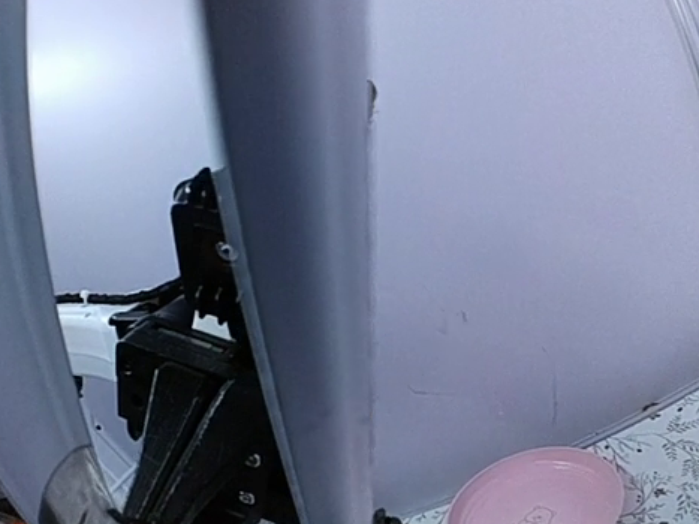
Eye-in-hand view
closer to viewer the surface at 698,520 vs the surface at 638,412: The surface at 698,520
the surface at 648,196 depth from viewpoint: 58.6 cm
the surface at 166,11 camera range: 53.7 cm
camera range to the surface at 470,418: 64.0 cm
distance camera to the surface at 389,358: 62.4 cm
